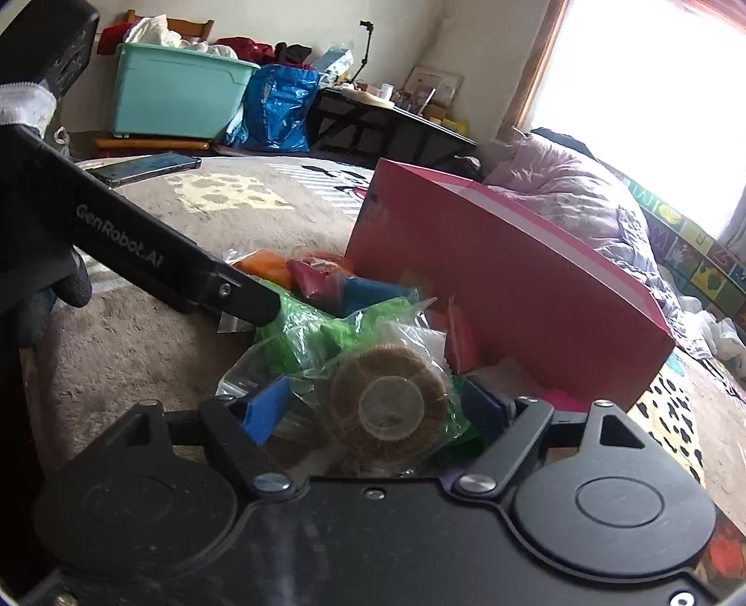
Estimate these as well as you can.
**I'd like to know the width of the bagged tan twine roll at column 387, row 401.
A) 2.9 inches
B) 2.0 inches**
B

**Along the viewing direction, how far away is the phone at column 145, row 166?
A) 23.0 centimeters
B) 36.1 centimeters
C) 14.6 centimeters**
B

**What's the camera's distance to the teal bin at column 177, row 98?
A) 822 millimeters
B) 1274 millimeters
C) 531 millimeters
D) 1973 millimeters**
A

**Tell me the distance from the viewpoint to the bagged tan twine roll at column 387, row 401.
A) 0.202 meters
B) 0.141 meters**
B

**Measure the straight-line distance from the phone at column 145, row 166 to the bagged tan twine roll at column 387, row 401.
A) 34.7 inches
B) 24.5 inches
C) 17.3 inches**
C

